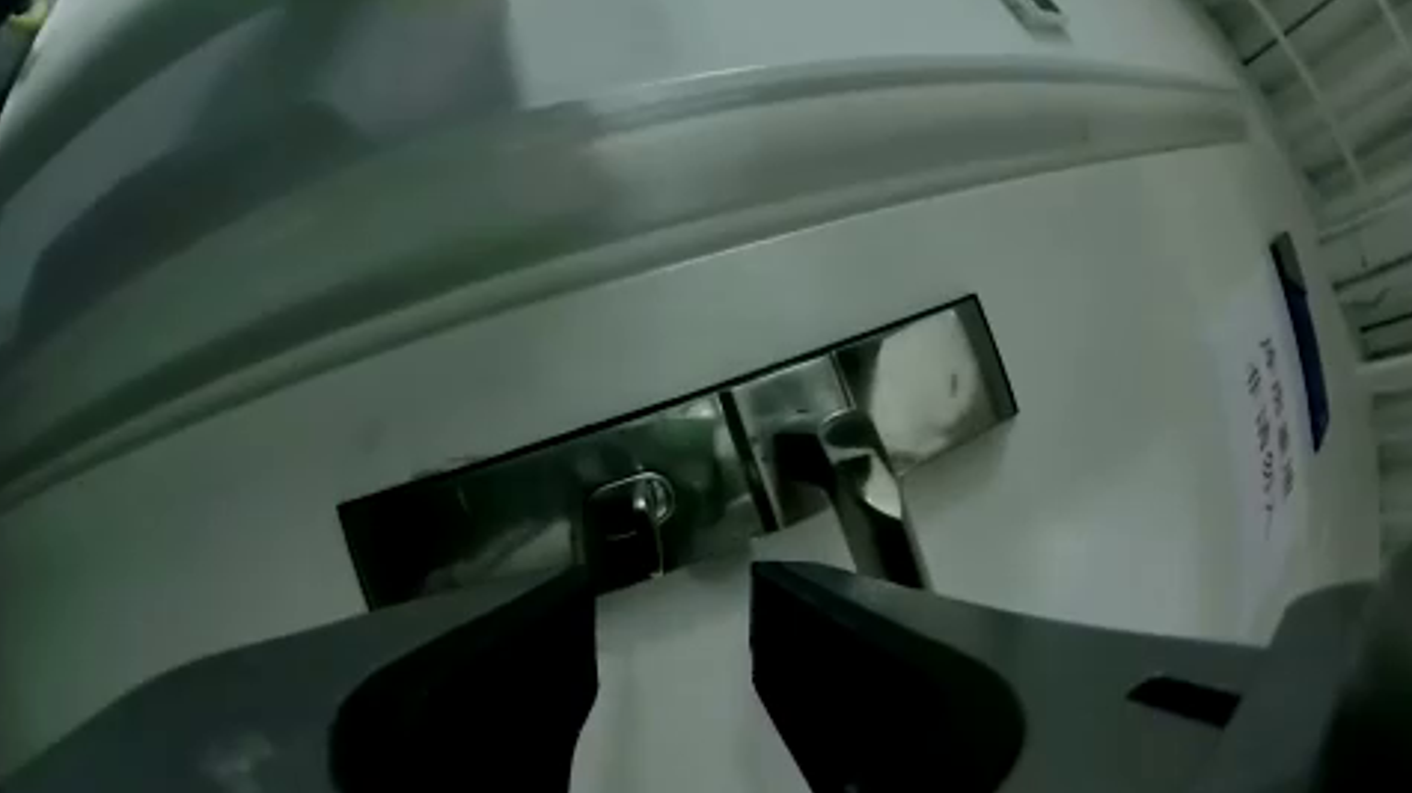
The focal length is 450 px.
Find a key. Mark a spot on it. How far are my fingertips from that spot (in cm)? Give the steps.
Where the fingertips would meet: pixel (702, 554), depth ≈ 11.0 cm
Key: pixel (631, 521), depth ≈ 17.0 cm
Ahead = object depth - fingertip depth = 17.0 - 11.0 = 6.0 cm
Right of the fingertips ≈ -2.4 cm
Down from the fingertips ≈ 1.5 cm
Straight-line distance = √(ahead² + right² + down²) = √(6.0² + (-2.4)² + 1.5²) = 6.6 cm
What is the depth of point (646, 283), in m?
0.20
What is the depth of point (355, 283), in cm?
19.3
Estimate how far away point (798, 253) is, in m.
0.21
